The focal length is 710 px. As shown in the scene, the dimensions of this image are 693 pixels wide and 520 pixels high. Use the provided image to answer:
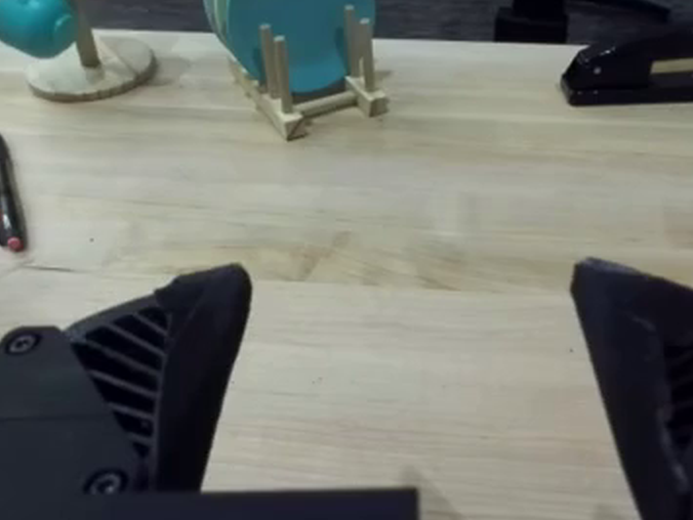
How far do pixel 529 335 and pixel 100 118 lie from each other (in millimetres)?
367

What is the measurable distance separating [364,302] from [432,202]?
97mm

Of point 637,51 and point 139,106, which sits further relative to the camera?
point 139,106

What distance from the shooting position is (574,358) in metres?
0.36

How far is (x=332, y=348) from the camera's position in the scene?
14.61 inches

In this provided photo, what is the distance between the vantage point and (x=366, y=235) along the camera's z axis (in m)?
0.43

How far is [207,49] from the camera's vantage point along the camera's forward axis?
0.63 meters

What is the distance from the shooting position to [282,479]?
320 mm

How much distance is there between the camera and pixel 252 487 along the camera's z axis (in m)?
0.32

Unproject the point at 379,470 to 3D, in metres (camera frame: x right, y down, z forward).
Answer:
(0.015, 0.092, 0.319)

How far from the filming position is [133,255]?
1.429ft

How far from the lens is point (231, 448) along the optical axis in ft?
1.09

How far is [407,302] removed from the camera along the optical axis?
15.44 inches

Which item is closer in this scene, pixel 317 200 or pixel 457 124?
pixel 317 200

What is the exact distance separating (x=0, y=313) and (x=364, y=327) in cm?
19.8

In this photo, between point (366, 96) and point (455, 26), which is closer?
point (366, 96)

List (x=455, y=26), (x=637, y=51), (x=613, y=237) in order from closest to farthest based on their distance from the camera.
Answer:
(x=613, y=237)
(x=637, y=51)
(x=455, y=26)

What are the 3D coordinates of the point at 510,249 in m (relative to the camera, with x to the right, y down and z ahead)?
(0.097, -0.006, 0.418)

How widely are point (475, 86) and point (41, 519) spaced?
509 millimetres

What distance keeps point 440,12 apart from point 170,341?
274.2cm

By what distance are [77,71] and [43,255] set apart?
217 millimetres

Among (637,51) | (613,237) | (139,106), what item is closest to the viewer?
(613,237)

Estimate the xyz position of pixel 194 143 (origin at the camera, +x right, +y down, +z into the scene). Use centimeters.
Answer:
(-10.9, -8.4, 52.1)
